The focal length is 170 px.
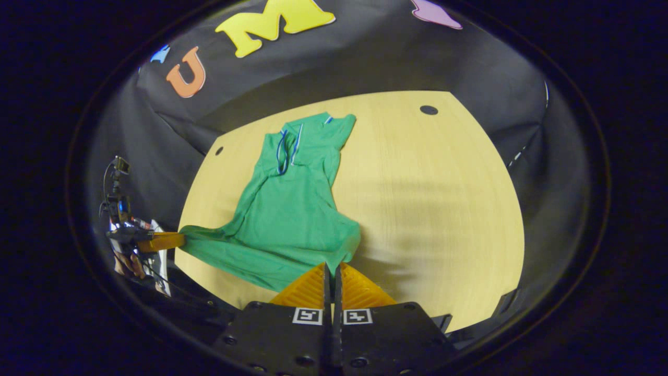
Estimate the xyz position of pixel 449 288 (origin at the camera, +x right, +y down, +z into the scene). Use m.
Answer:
(0.186, 0.177, 0.179)

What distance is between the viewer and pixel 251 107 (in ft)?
1.770

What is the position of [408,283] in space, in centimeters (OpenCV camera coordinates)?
(11.6, 16.3, 20.9)

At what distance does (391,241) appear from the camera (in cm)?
25.4

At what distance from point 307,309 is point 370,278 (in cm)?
20.5

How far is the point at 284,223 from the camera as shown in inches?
12.62

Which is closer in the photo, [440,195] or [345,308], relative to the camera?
[345,308]

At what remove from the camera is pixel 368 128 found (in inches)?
15.72

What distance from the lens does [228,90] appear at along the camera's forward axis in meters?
0.425

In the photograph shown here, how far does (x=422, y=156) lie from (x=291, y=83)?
48.0 centimetres

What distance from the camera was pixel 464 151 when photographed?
28.4 cm

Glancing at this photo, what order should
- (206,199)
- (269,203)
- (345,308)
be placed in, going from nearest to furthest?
1. (345,308)
2. (269,203)
3. (206,199)

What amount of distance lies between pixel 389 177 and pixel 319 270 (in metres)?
0.248

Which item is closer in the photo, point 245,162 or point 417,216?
point 417,216

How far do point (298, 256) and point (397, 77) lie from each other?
610mm

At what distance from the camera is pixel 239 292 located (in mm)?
270

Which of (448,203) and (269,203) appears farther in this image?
(269,203)

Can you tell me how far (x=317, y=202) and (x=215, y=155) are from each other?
644mm

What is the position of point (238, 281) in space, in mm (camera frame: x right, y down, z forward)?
(-223, 234, 285)

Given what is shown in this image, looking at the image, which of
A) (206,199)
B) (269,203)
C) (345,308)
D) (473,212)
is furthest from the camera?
(206,199)

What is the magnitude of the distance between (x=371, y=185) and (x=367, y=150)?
10.4 centimetres

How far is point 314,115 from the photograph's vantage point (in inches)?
20.00

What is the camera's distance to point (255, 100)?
1.639 ft
